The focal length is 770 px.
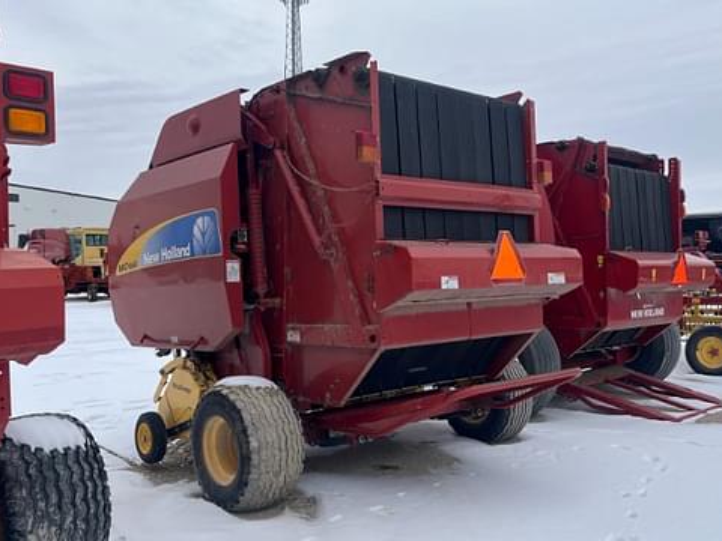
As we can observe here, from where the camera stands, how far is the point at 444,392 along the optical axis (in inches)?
170

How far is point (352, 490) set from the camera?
4.67 metres

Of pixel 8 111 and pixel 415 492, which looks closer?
pixel 8 111

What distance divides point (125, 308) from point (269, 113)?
209cm

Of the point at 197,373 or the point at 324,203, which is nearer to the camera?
the point at 324,203

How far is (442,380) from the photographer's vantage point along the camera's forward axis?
5.09 m

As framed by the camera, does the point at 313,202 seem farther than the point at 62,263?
No

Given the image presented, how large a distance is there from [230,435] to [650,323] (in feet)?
14.0

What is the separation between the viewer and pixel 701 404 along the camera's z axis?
708 centimetres

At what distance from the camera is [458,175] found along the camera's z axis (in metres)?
4.58

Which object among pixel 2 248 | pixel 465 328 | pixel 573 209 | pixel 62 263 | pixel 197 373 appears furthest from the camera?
pixel 62 263

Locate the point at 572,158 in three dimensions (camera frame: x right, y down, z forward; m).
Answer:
(1.90, -1.01, 6.90)

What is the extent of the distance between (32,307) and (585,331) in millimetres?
5384

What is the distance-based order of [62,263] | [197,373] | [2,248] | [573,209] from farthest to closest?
1. [62,263]
2. [573,209]
3. [197,373]
4. [2,248]

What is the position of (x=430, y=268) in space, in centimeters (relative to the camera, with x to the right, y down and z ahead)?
(35, -1, 389)

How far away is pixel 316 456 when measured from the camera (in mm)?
5624

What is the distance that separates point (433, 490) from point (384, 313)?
128 cm

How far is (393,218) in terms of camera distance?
167 inches

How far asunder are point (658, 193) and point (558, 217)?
4.17 feet

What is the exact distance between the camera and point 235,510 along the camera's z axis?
4294 millimetres

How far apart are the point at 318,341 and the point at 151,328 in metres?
1.72

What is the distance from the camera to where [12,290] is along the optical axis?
224 cm

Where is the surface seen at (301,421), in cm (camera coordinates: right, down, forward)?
(-38, 96, 494)
